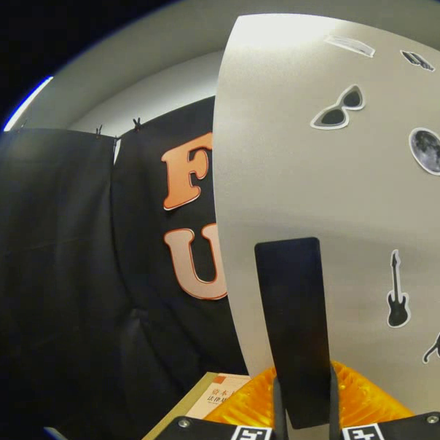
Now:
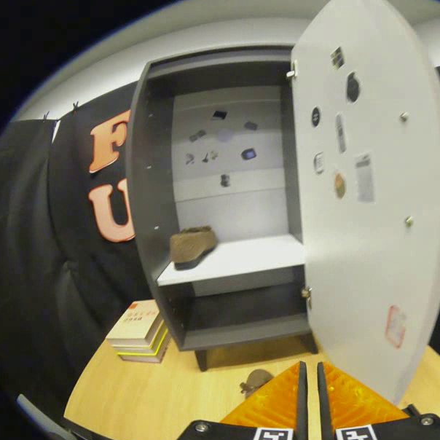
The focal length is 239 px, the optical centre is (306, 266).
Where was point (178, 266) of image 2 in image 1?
hidden
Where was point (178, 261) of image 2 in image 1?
hidden
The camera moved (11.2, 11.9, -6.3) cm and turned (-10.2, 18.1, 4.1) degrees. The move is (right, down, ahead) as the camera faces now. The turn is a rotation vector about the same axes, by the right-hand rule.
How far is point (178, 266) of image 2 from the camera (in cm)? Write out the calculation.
Same point in image 1: hidden, so can't triangulate
Depth ≈ 45.9 cm
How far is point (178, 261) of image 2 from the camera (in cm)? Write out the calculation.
Same point in image 1: hidden, so can't triangulate
Depth ≈ 44.8 cm
